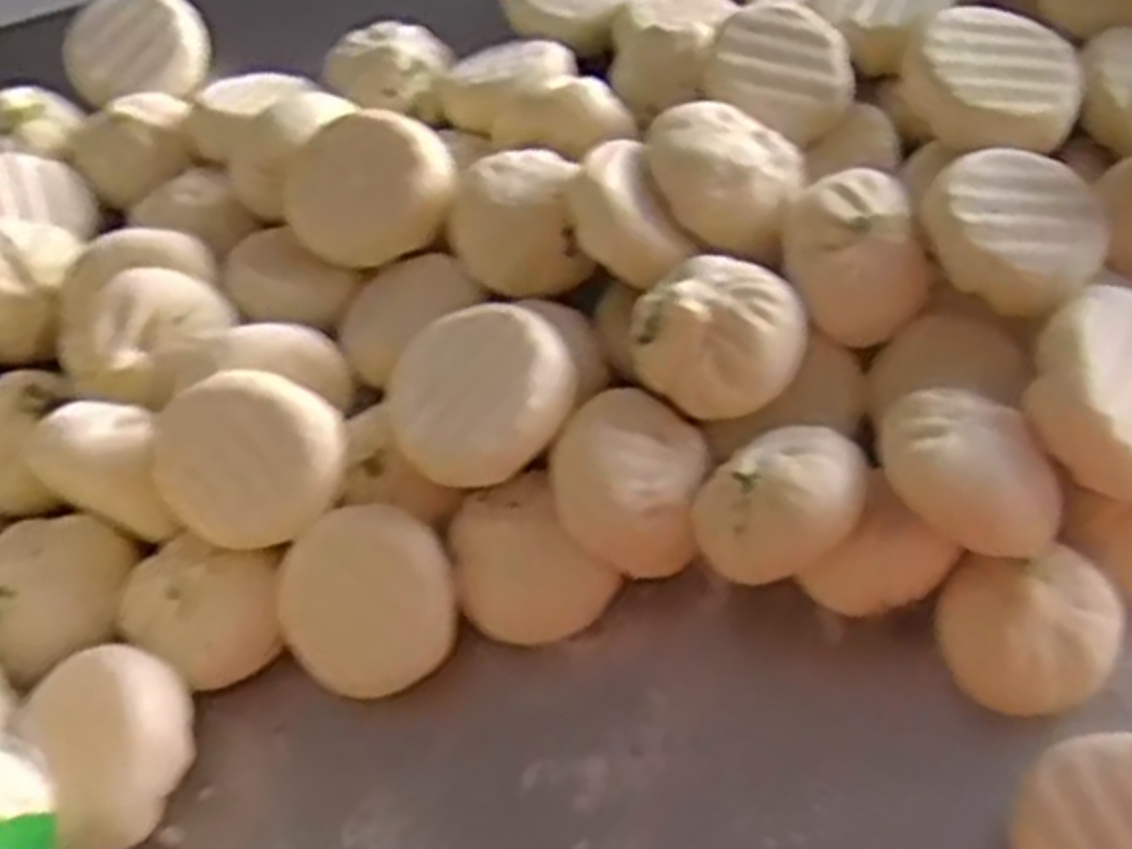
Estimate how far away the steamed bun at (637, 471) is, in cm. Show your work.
Opposite edges: (628, 387), (629, 576)
Physical size ≈ 8.2 cm
Size in the image = sqrt((629 - 628)^2 + (576 - 387)^2) = 189 px
Focal length ≈ 1270 px
Depth = focal length * physical size / size in the image = 1270 * 8.2 / 189 = 55.1 cm
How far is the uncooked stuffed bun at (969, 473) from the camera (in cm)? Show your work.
Opposite edges: (884, 473), (1055, 473)
Physical size ≈ 6.9 cm
Size in the image = 1055 - 884 = 171 px
Depth = focal length * physical size / size in the image = 1270 * 6.9 / 171 = 51.2 cm
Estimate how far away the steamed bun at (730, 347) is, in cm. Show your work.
Opposite edges: (630, 337), (808, 337)
Physical size ≈ 7.7 cm
Size in the image = 808 - 630 = 178 px
Depth = focal length * physical size / size in the image = 1270 * 7.7 / 178 = 54.9 cm
